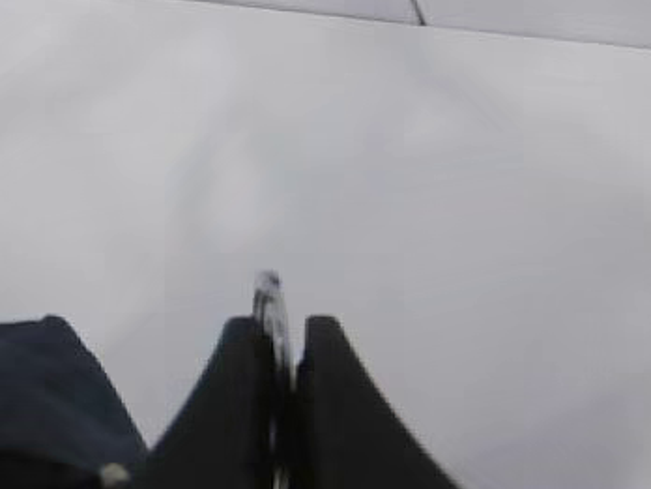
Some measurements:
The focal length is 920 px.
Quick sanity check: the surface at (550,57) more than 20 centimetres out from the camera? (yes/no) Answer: Yes.
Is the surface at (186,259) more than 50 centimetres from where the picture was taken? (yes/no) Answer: No.
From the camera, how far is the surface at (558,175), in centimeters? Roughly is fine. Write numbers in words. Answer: Thirty-six centimetres.
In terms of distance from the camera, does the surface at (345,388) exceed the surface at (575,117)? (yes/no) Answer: No.
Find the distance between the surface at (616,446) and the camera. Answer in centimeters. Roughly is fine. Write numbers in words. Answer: Twenty-nine centimetres.
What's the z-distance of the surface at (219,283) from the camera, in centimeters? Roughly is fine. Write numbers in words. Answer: Thirty-nine centimetres.
